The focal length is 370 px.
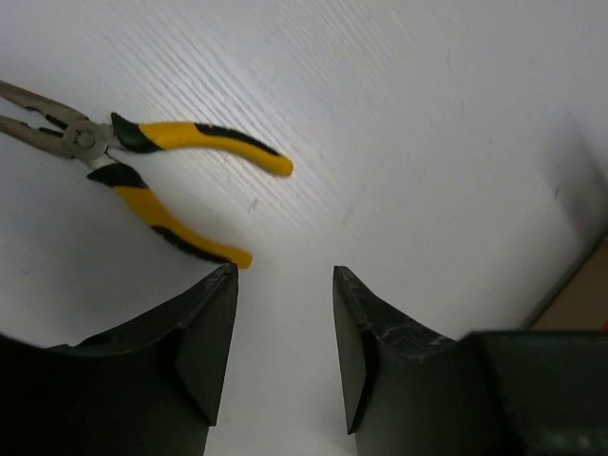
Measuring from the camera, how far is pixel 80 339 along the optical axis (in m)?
0.207

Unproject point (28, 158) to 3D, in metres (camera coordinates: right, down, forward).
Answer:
(-0.133, -0.036, 0.182)

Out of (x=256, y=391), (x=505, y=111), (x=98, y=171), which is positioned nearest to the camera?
(x=98, y=171)

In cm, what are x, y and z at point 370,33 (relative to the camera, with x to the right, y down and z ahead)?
(4.5, -12.2, 22.8)

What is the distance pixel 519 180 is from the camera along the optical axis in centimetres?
29.4

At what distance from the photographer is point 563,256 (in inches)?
13.01

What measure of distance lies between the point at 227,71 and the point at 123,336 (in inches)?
6.66

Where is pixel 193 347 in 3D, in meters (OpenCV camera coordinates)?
(-0.026, 0.029, 0.092)

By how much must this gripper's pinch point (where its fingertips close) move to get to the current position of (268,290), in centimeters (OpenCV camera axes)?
(-1.3, 2.1, 9.0)

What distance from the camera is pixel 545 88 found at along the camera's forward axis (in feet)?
0.935

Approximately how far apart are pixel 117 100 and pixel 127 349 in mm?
164

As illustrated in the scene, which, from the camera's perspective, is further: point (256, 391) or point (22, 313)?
point (256, 391)

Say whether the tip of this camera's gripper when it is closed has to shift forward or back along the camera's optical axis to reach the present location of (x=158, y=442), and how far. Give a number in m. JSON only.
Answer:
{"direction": "back", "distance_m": 0.074}

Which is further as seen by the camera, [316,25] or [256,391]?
[256,391]

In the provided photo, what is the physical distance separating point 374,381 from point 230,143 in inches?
6.34

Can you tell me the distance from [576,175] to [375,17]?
0.226 m

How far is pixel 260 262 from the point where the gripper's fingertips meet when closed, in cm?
8.7

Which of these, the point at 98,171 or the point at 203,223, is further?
the point at 203,223

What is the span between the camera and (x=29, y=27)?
0.566 feet

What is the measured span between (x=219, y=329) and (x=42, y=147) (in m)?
0.135

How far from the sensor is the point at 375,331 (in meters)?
0.081

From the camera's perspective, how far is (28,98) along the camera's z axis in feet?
0.566

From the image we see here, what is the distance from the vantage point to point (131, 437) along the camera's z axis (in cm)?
6.6

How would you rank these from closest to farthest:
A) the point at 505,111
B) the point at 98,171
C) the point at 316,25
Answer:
the point at 98,171 < the point at 316,25 < the point at 505,111

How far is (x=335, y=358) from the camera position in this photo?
0.268 meters

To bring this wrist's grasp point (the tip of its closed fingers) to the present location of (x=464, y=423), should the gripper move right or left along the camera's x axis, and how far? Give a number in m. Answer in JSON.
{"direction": "right", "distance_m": 0.024}

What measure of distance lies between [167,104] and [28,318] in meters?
0.136
